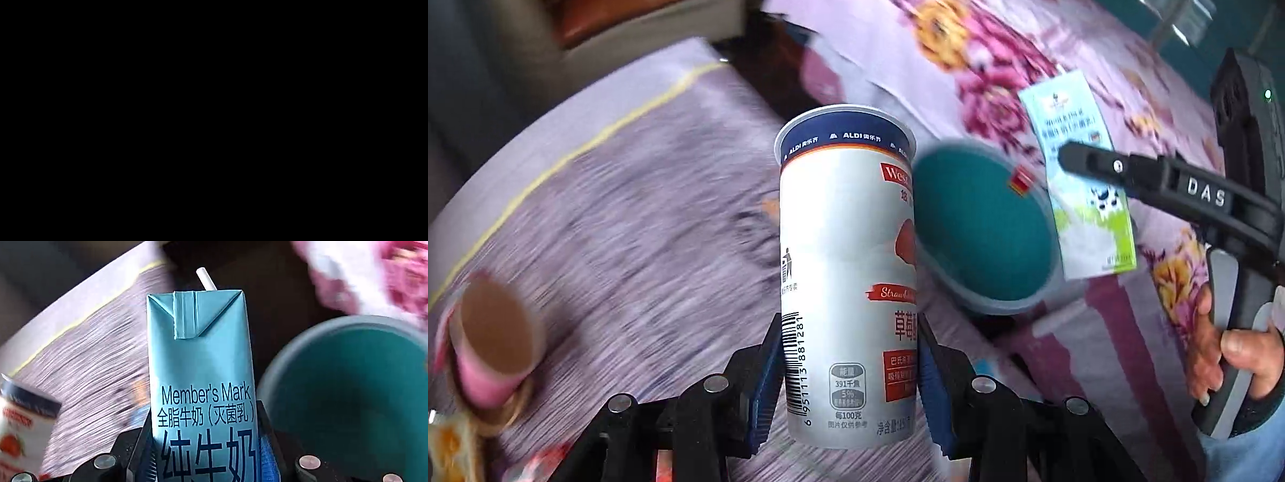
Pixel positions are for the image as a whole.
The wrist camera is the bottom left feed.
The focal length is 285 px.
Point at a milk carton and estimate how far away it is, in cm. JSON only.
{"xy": [206, 434], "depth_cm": 9.4}
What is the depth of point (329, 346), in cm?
32.6
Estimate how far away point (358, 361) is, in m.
0.35
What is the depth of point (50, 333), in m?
0.48
